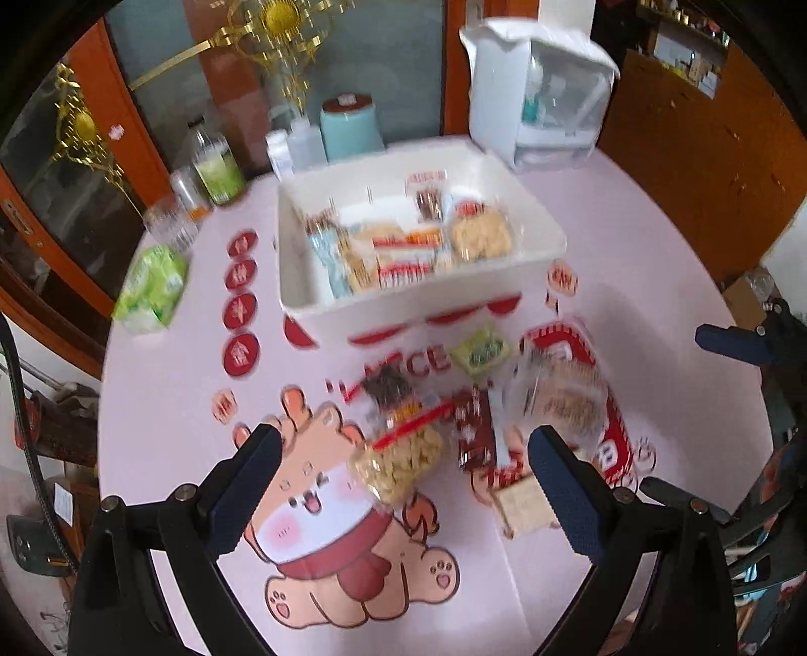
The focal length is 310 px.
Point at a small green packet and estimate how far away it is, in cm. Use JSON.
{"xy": [485, 349], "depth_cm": 32.6}
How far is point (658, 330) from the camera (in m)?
0.345
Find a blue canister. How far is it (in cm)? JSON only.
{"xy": [348, 119], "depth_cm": 40.8}
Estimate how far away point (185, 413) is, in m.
0.319
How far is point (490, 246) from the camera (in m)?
0.346
